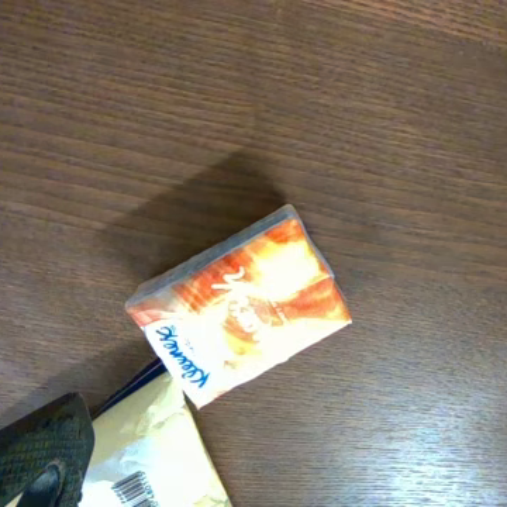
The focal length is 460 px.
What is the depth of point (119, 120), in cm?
18.3
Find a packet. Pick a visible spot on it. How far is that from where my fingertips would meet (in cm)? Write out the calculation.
Where the fingertips would meet: at (314, 416), depth: about 9.5 cm
Packet: at (244, 304), depth: about 17.3 cm
Forward = object depth - fingertip depth = 17.3 - 9.5 = 7.8 cm
Right of the fingertips: about -2.7 cm
Down from the fingertips: about -1.5 cm
Straight-line distance = sqrt(forward^2 + right^2 + down^2) = sqrt(7.8^2 + (-2.7)^2 + (-1.5)^2) = 8.4 cm
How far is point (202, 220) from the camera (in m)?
0.195
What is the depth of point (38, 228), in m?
0.188
